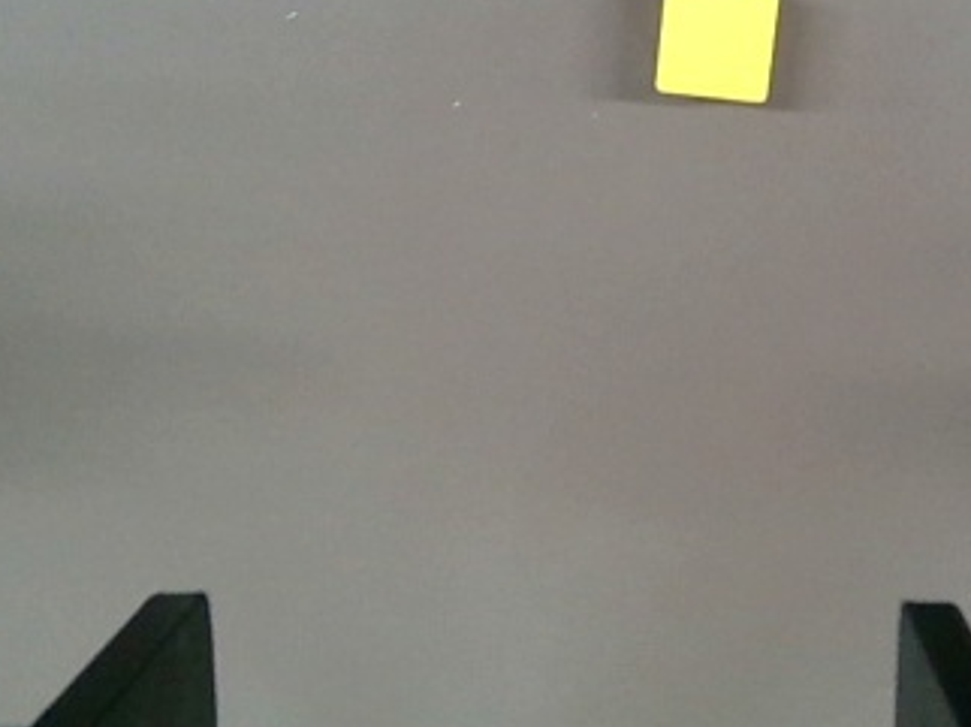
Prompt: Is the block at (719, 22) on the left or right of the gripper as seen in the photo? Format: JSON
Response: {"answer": "right"}

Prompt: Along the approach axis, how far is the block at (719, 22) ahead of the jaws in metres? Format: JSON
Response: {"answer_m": 0.364}

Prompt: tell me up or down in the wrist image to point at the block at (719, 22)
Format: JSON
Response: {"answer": "up"}

